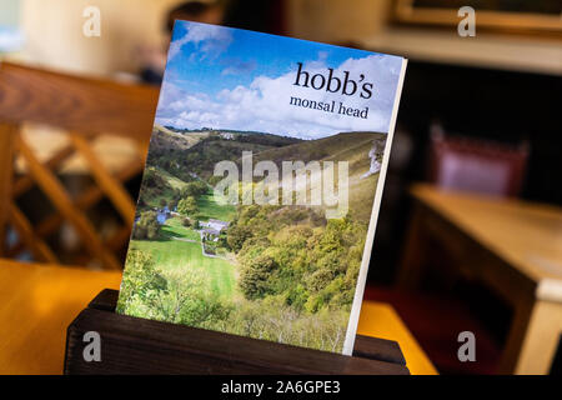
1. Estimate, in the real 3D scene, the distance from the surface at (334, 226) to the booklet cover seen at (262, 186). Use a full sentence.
From the surface at (334, 226) to the booklet cover seen at (262, 186) it is 2.1 inches.
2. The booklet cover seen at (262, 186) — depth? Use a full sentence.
The estimated depth of the booklet cover seen at (262, 186) from the camera is 19.1 inches.
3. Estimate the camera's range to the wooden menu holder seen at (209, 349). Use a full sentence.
The wooden menu holder seen at (209, 349) lies at roughly 18.5 inches from the camera.
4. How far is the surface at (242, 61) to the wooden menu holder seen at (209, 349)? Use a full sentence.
Between the surface at (242, 61) and the wooden menu holder seen at (209, 349), the distance is 7.2 inches.
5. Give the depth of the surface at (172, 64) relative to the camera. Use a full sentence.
The surface at (172, 64) appears at a camera distance of 19.0 inches.
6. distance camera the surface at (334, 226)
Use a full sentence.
Looking through the camera, the surface at (334, 226) is about 19.1 inches away.
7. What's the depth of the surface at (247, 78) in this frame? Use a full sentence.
From the look of it, the surface at (247, 78) is 19.1 inches from the camera.
